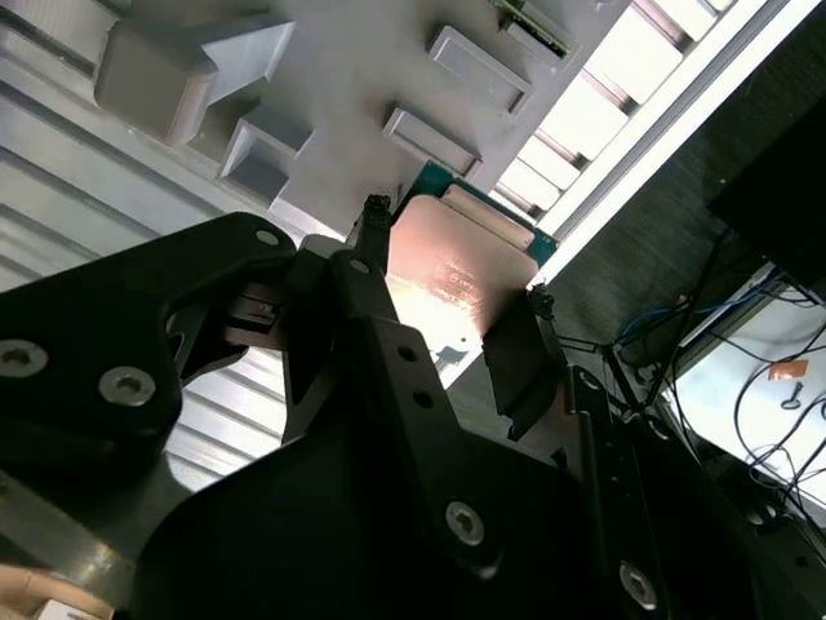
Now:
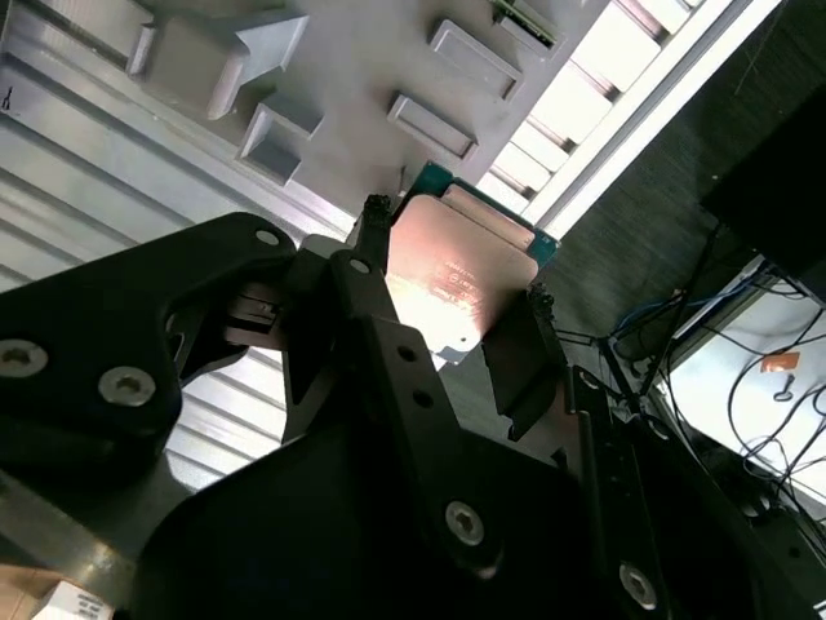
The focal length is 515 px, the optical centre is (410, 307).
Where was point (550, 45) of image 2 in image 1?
[562, 54]
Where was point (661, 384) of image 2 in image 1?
[666, 391]
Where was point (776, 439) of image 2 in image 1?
[783, 448]
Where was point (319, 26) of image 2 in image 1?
[307, 33]
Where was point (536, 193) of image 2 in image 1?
[544, 212]
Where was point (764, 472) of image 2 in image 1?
[771, 480]
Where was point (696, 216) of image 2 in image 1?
[703, 221]
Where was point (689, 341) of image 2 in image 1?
[696, 348]
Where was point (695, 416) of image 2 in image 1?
[700, 424]
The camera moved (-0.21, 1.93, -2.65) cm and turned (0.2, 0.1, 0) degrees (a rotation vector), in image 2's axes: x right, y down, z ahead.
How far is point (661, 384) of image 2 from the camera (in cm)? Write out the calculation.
Same point in image 1: (666, 391)
Lens distortion: small
With the camera's turn undone = (666, 391) rotated by (-0.2, -0.1, 0) degrees = (665, 393)
Shift in y = 393 - 384 = 9 px, too small to triangulate
Depth by eye ≈ 121.9 cm
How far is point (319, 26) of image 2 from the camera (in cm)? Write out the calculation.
Same point in image 1: (307, 33)
Lens distortion: small
With the camera's turn undone = (307, 33) rotated by (-0.2, -0.1, 0) degrees = (306, 35)
Shift in x = 306 - 319 = -13 px
Pixels from centre = 306 - 410 = -104 px
Depth = (focal length × move right - pixels from centre × move ahead) / shift = (515 × (-0.21) - (-104) × (-2.65)) / (-13) = (-108.15 - 275.6) / (-13) = -383.75 / (-13) = 29.5 cm
